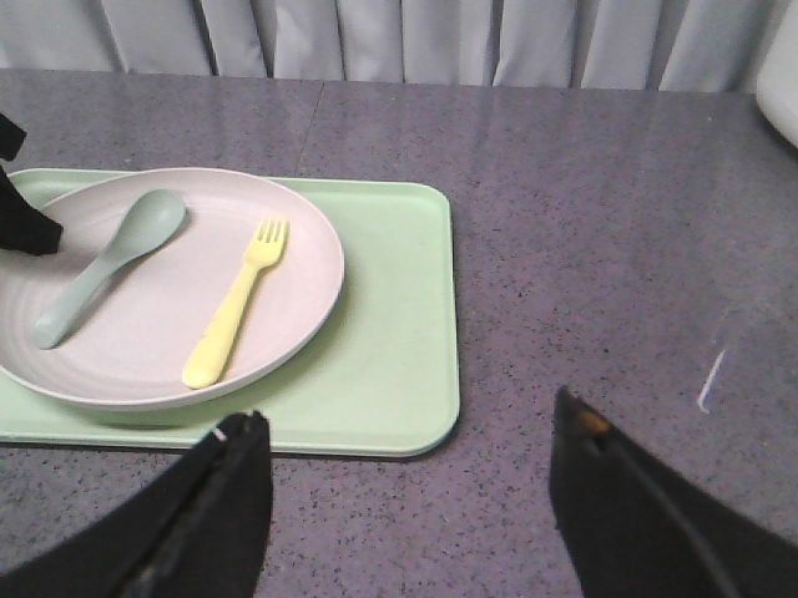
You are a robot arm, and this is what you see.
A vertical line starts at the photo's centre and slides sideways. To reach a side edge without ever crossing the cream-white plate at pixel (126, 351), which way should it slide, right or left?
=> right
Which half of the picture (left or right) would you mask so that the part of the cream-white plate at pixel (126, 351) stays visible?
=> right
